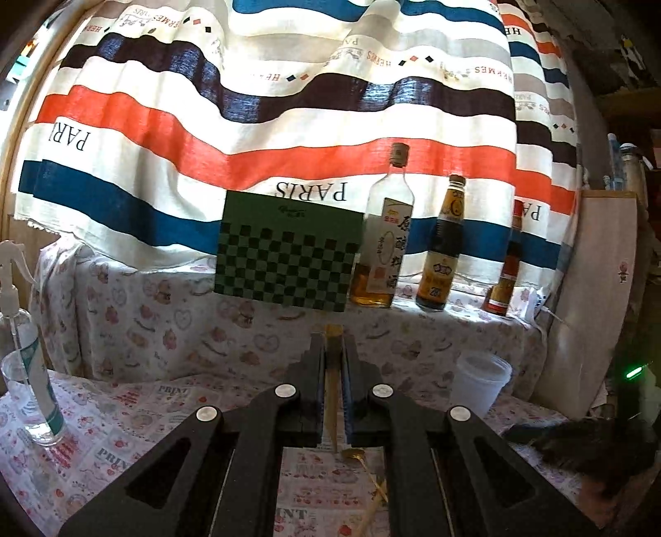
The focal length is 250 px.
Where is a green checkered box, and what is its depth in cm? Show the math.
Position in the image: (288, 256)
Edges: (218, 240), (354, 263)
Apparent size = √((354 - 218)² + (263 - 240)²) = 138 px
True size ≈ 17.4 cm
Depth = focal length · true size / apparent size = 250 · 17.4 / 138 = 31.5 cm
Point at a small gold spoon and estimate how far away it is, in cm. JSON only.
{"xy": [353, 454], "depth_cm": 24.7}
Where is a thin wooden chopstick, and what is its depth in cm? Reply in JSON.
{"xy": [332, 364], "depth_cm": 10.5}
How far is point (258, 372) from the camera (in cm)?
35.4
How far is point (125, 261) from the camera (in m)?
0.29
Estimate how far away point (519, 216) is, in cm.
42.4
